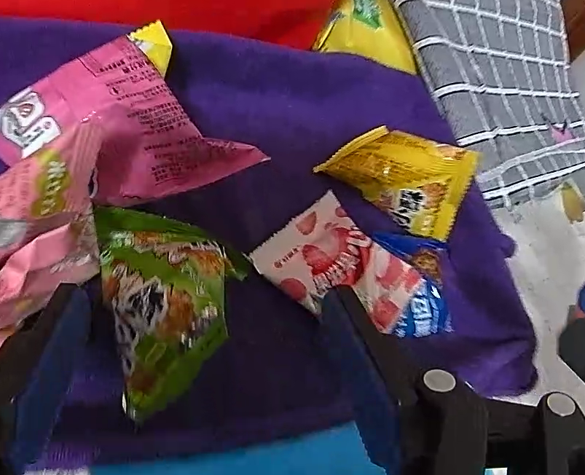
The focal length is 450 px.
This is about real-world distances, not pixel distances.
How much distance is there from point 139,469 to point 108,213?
0.095 m

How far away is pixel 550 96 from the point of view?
44.7cm

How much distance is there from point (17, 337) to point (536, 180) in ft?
1.253

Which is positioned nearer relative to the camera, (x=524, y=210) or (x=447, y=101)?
(x=447, y=101)

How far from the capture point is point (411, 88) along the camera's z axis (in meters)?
0.306

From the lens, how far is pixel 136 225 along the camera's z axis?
163mm

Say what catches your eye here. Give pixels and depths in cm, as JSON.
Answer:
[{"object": "green snack packet", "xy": [165, 309], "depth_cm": 14.0}, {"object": "purple towel", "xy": [269, 103], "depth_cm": 27.0}, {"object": "yellow packet", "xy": [407, 178], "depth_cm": 24.5}, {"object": "red-and-white strawberry packet", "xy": [322, 263], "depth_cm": 21.8}, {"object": "blue packet", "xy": [425, 294], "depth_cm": 23.8}]

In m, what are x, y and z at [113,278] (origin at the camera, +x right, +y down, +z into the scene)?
(-0.063, 0.016, 0.149)

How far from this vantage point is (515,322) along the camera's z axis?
247 millimetres

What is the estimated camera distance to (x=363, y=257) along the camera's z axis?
0.220 meters

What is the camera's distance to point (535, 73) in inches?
16.88

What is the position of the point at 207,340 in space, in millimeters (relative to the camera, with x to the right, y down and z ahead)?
(-27, 35, 145)

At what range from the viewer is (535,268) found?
0.345 metres

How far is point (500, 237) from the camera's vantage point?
269 mm

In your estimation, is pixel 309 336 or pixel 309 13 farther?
pixel 309 13

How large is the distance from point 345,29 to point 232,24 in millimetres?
93

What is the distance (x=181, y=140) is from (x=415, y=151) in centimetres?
13.8

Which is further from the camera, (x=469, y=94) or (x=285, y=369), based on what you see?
(x=469, y=94)
